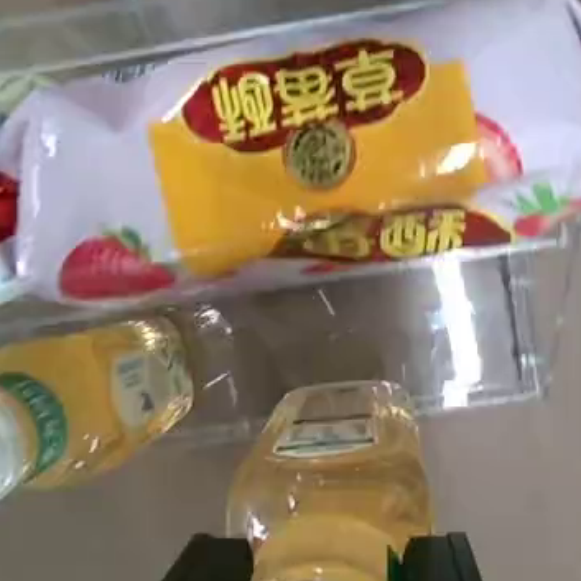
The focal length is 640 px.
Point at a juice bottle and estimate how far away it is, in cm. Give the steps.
Position in the image: (56, 410)
Opposite edges: (3, 348), (48, 488)
Size in pixels = sqrt((48 - 3)^2 + (488 - 348)^2) = 147 px
Actual size ≈ 5.6 cm
Depth = focal length * actual size / size in pixels = 640 * 5.6 / 147 = 24.4 cm
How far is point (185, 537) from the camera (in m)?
0.361
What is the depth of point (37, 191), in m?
0.162
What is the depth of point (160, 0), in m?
0.169
